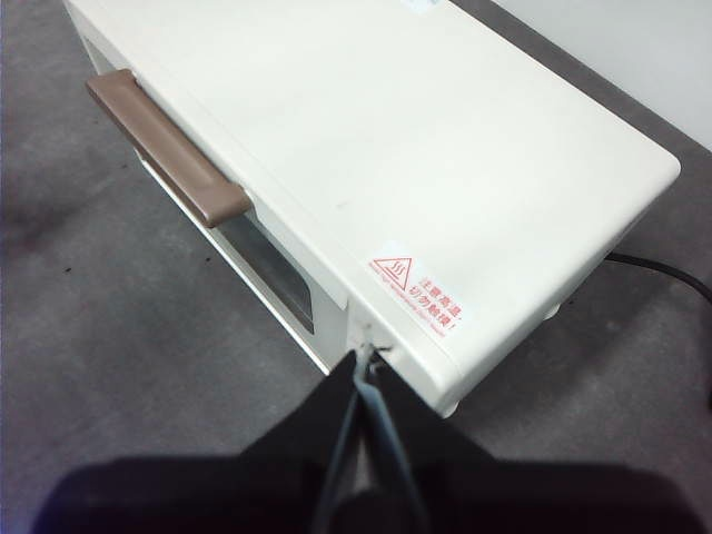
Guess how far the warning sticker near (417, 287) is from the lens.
Its depth is about 23.1 cm.
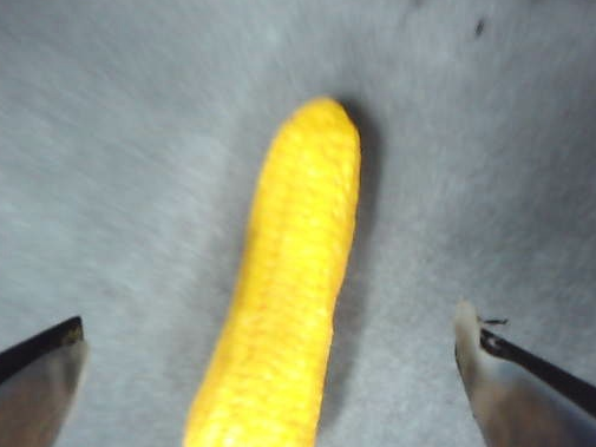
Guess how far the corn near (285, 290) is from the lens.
Its depth is about 16.4 cm.
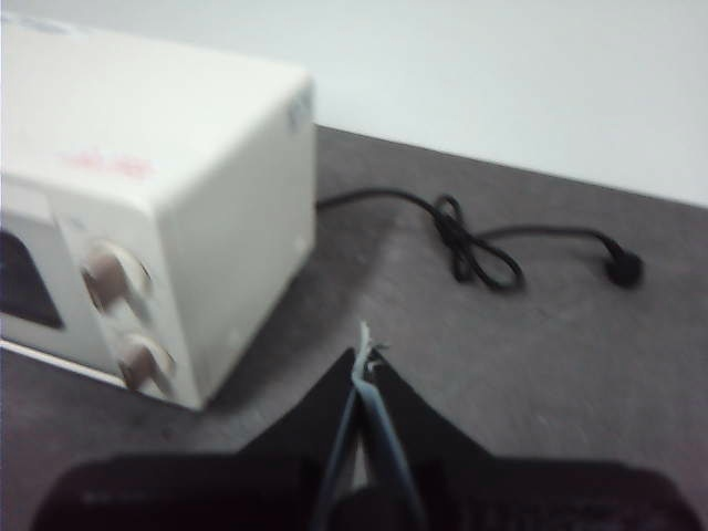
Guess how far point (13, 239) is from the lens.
Its depth is about 27.8 cm.
